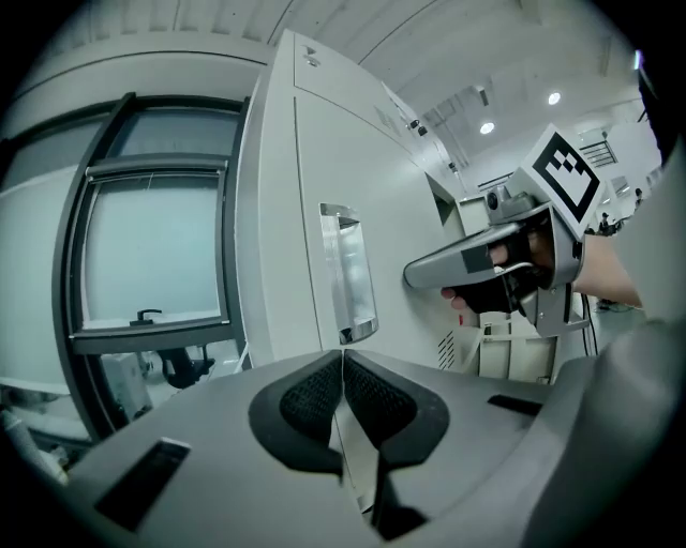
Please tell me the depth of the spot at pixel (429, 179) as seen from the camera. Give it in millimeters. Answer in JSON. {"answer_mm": 329}
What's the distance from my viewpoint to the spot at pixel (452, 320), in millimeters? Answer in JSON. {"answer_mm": 246}
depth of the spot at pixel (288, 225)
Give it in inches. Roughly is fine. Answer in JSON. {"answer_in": 4}
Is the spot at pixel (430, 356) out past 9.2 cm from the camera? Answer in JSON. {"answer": true}
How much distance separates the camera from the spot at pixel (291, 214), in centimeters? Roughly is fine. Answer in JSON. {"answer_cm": 10}
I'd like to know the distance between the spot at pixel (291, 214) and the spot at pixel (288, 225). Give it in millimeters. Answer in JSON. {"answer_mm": 9}
